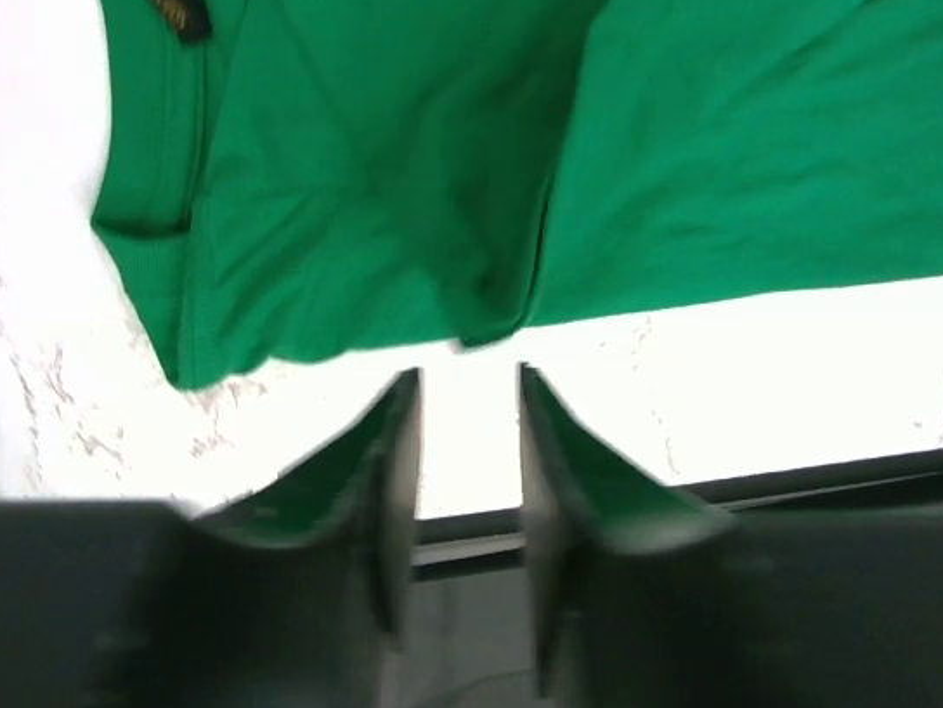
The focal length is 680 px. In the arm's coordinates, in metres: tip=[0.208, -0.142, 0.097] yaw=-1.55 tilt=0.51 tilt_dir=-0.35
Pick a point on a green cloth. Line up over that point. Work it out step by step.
Green cloth: at (477, 111)
Going straight down, the gripper lands at: (418, 257)
Gap right in the image ~ 0.020 m
Gap up in the image ~ 0.048 m
Image right, in the arm's axes = (cos(yaw), sin(yaw)) = (cos(-1.55), sin(-1.55)) = (0.021, -1.000)
Image up, in the arm's axes = (-sin(yaw), cos(yaw)) = (1.000, 0.021)
Move = gap right * image right + gap up * image up = 0.020 * (0.021, -1.000) + 0.048 * (1.000, 0.021) = (0.048, -0.019) m
New position = tip + move = (0.208, -0.142) + (0.048, -0.019) = (0.256, -0.161) m
Distance to move = sqrt(0.048**2 + (-0.019)**2) = 0.052 m
Lined up already (within 0.02 m)? 0.052 >= 0.02, so no
